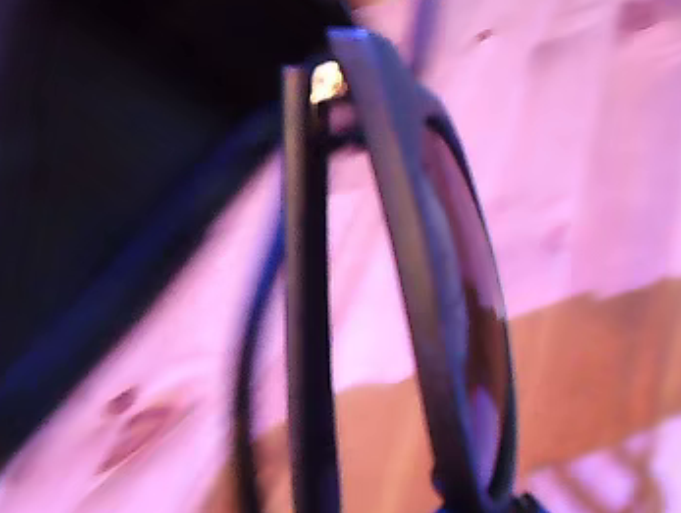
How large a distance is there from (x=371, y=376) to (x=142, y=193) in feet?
0.786

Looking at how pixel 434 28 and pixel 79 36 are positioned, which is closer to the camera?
pixel 79 36

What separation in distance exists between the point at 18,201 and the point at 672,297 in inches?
10.00

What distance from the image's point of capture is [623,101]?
410mm

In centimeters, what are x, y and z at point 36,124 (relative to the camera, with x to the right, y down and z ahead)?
(-3.7, -1.6, 11.7)

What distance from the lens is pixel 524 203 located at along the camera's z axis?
0.389 meters

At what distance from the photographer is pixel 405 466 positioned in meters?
0.310

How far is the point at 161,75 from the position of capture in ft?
0.449

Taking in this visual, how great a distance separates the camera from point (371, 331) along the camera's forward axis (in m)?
0.374

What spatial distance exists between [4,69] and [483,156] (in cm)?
33.4

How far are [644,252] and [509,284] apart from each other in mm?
55

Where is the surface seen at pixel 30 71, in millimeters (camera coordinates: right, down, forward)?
(-38, -23, 120)

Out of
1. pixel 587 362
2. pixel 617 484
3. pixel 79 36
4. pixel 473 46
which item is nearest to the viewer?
pixel 79 36

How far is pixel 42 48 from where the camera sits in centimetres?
12.4

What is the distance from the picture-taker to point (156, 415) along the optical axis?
1.306ft

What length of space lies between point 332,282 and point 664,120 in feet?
0.543

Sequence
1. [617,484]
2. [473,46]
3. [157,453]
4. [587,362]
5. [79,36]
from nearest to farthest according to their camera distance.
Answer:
[79,36] → [617,484] → [587,362] → [157,453] → [473,46]

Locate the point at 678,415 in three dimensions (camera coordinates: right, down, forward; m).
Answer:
(0.108, 0.051, 0.272)

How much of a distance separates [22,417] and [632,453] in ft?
0.721

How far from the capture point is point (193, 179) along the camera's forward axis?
0.424 feet

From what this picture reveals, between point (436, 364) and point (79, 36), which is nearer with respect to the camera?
point (436, 364)

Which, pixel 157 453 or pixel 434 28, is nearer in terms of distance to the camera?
pixel 157 453

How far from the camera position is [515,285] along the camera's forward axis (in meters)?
0.352
